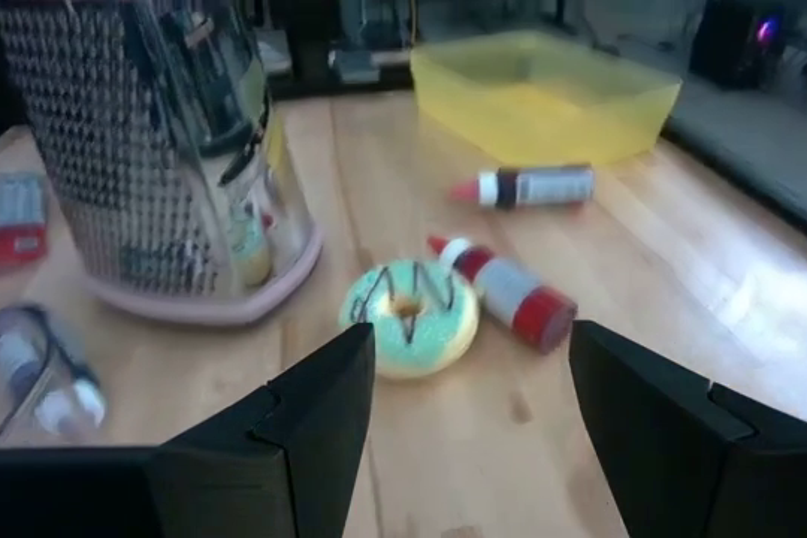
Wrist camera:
If detections are sorted by top-left-origin y in descending order, which comes first, the frosted donut or the bottle at (511, 187)? Answer: the frosted donut
If you convert top-origin pixel y to y-up coordinates using y' = height - y, which has the larger y', the bottle at (511, 187) or the frosted donut? Answer: the bottle
